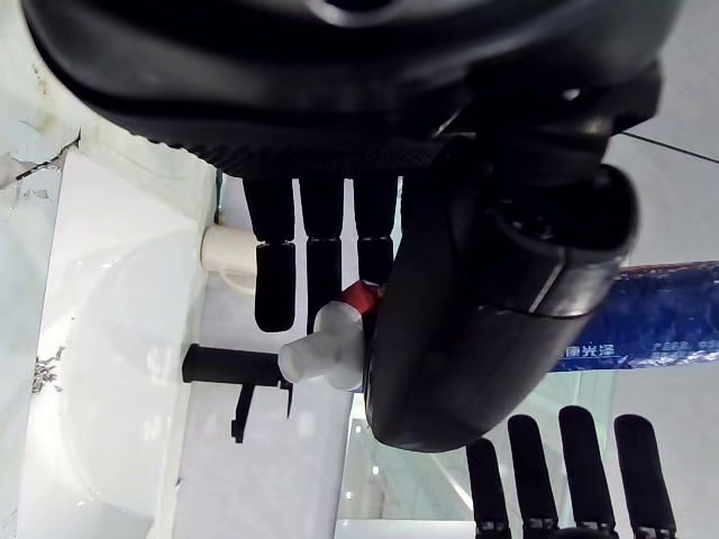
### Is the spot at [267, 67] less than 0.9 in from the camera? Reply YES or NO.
NO

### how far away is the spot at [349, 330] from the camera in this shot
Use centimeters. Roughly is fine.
11 cm

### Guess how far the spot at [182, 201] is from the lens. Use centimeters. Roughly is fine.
39 cm

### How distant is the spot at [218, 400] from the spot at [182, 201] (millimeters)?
382 mm

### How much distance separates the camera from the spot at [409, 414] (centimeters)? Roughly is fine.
6 cm

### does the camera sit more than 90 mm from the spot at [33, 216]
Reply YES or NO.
YES

